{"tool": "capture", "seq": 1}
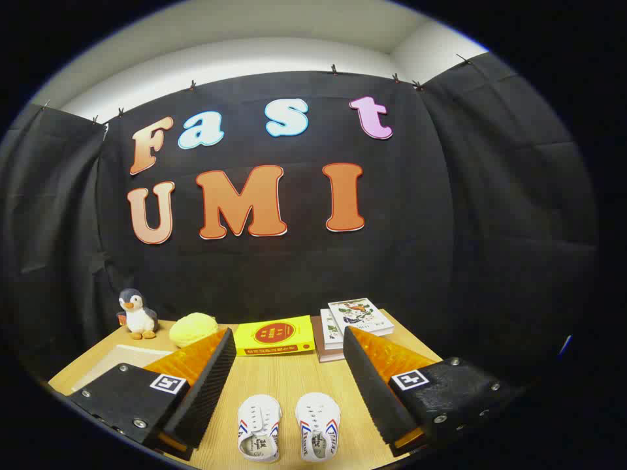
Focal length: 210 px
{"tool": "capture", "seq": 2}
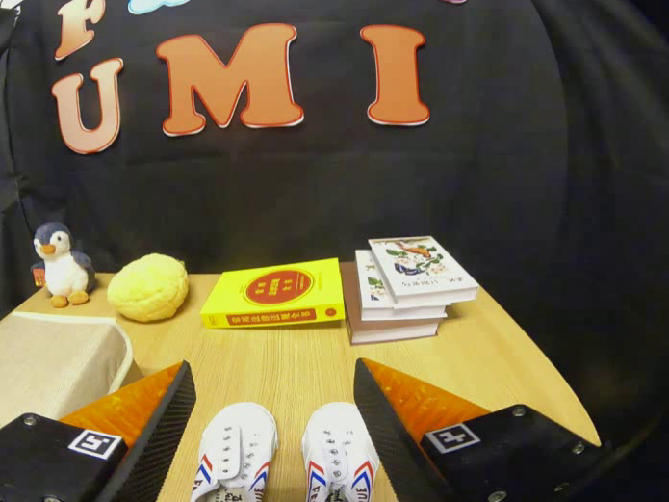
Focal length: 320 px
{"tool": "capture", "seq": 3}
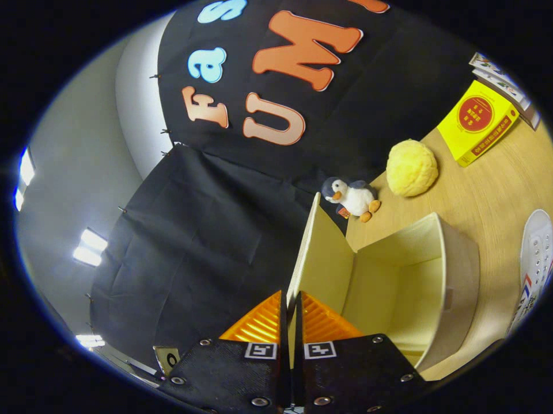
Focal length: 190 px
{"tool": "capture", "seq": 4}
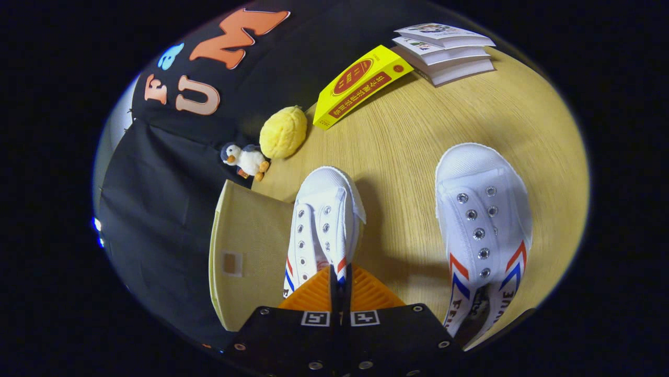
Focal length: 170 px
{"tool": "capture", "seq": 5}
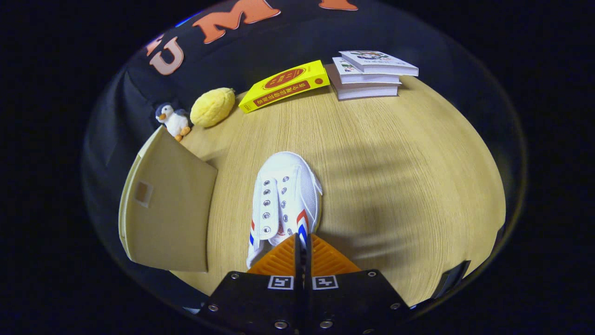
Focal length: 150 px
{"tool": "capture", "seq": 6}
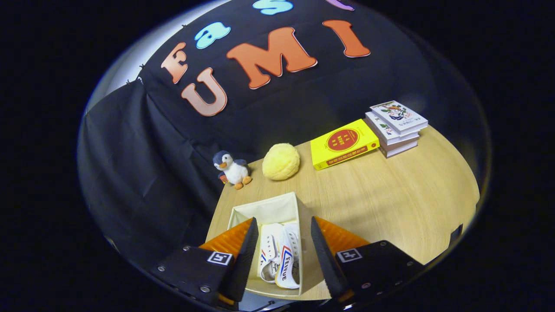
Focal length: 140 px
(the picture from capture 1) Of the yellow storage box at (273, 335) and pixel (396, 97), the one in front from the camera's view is the yellow storage box at (273, 335).
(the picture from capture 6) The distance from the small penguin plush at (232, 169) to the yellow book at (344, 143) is 524 mm.
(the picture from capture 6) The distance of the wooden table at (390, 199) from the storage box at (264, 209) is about 357 mm.
